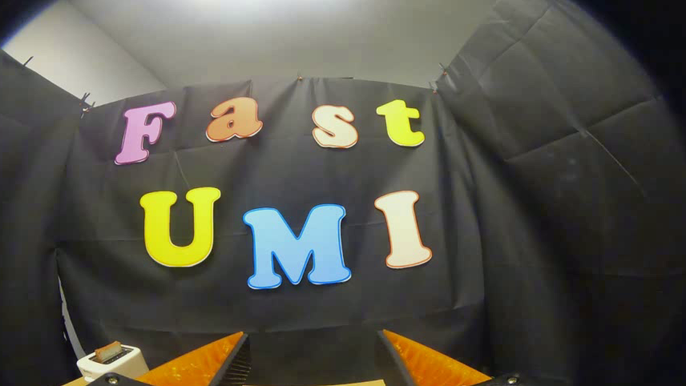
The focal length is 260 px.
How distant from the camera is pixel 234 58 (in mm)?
1546

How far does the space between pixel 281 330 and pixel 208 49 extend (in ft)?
6.75

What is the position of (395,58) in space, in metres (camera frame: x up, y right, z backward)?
(1.072, 0.377, -1.565)

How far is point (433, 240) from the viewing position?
865mm

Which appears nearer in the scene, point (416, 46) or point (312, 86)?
point (312, 86)

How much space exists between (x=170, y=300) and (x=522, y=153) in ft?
4.09

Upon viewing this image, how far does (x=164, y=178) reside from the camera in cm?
82.0

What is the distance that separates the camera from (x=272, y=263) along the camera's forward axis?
0.77 m

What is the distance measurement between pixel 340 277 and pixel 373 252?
0.14m

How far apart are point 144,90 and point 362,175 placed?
1.76 meters

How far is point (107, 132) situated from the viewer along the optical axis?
847 millimetres

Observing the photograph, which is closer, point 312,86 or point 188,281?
point 188,281

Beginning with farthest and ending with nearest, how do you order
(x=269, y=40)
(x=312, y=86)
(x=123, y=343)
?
(x=269, y=40) > (x=312, y=86) > (x=123, y=343)

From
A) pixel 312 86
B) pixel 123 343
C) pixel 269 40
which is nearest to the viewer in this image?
pixel 123 343

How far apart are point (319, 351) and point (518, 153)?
95.2cm

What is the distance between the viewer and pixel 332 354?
2.249ft

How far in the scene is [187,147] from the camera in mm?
880

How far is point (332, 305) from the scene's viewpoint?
2.459 ft

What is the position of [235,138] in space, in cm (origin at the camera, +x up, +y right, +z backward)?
(24.8, -39.7, -92.0)

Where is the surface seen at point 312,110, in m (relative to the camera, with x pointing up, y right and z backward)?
(0.392, -0.116, -1.021)

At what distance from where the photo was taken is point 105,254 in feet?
2.18

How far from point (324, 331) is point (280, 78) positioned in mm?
1191

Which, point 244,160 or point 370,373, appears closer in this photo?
point 370,373
